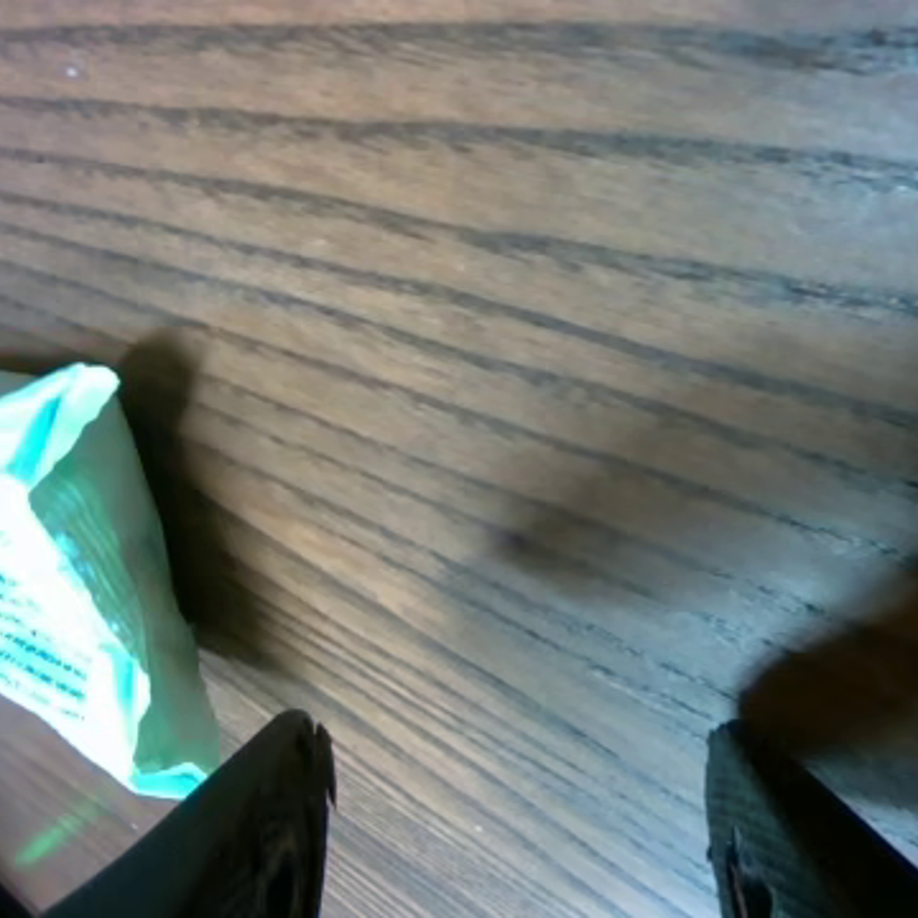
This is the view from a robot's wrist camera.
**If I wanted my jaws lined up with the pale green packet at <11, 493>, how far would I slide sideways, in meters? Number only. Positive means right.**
-0.080

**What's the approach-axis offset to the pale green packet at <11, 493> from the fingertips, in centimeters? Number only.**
3.8

